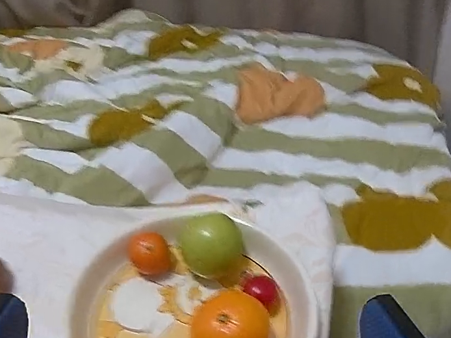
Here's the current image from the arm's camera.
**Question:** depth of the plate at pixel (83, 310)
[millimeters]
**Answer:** roughly 317 millimeters

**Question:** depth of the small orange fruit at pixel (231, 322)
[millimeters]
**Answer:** roughly 265 millimeters

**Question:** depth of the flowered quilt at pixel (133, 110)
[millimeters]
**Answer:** roughly 868 millimeters

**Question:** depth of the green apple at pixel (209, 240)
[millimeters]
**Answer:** roughly 326 millimeters

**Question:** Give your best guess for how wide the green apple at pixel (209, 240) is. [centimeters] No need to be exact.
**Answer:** roughly 5 centimeters

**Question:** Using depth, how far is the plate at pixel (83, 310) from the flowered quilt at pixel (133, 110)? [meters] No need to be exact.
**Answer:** roughly 0.62 meters

